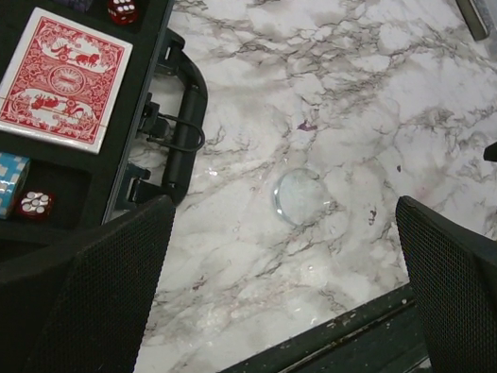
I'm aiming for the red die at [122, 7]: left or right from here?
Left
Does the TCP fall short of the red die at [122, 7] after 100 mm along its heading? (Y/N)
Y
